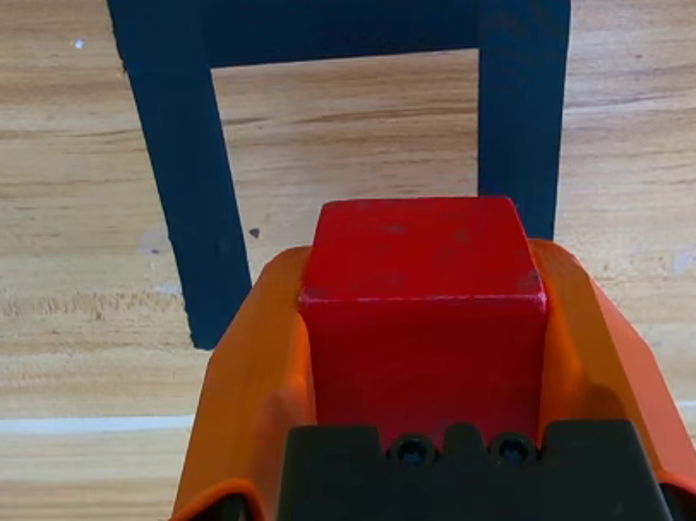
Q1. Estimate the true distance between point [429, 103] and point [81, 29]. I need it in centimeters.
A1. approx. 8.2 centimeters

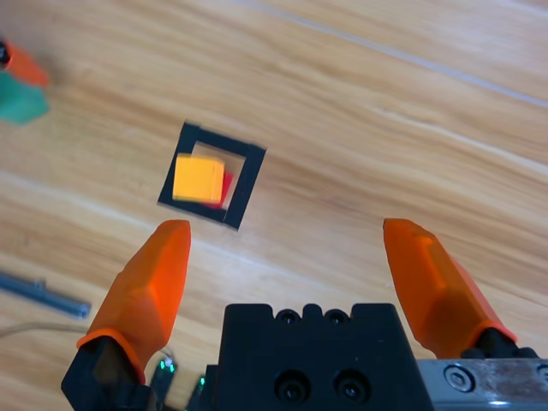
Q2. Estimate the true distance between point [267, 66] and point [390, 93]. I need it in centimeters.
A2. approx. 14.7 centimeters

